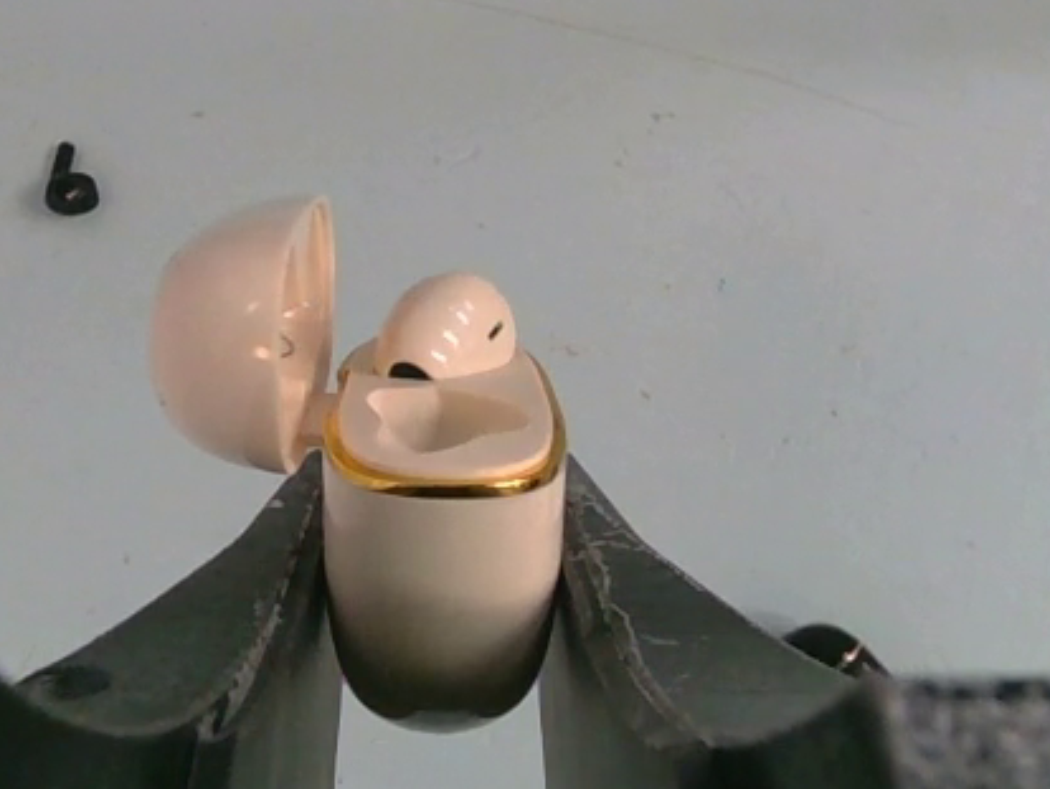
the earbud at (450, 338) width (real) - 1.4 cm
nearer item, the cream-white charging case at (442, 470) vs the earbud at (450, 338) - The cream-white charging case
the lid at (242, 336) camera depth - 9.1 cm
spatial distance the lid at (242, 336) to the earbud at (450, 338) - 3.1 cm
